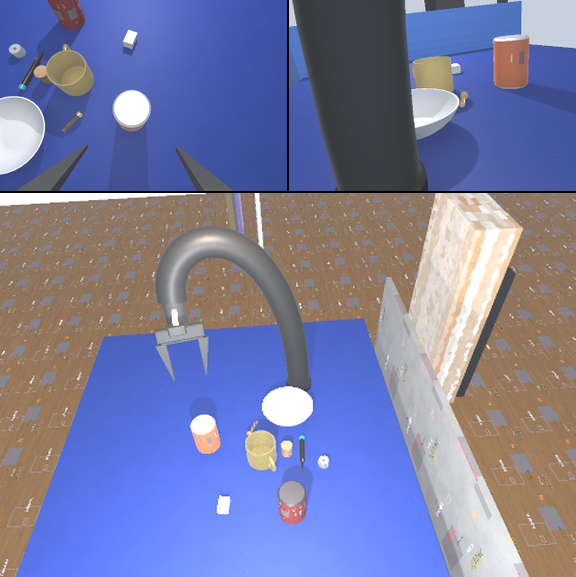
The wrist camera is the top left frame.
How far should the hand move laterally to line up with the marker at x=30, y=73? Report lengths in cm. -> left: 27.5
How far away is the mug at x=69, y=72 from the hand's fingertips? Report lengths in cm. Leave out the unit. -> 34.6
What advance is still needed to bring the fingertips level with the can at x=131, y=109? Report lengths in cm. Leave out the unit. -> 14.2
